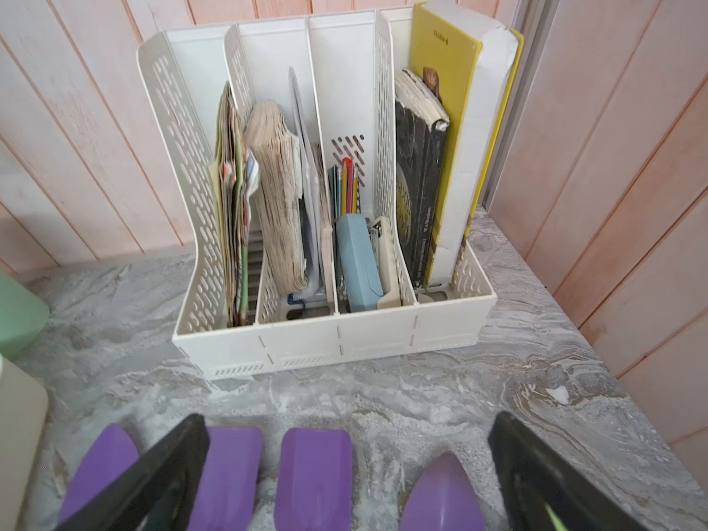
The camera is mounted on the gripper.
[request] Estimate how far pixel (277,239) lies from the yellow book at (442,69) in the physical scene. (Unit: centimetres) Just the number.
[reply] 23
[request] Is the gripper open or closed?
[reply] The gripper is open.
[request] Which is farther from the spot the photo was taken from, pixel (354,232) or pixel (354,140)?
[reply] pixel (354,140)
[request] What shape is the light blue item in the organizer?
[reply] A rectangular block.
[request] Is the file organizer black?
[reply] No, it's white.
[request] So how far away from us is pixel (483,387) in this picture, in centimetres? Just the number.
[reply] 33
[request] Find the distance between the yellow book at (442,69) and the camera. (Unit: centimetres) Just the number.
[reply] 27
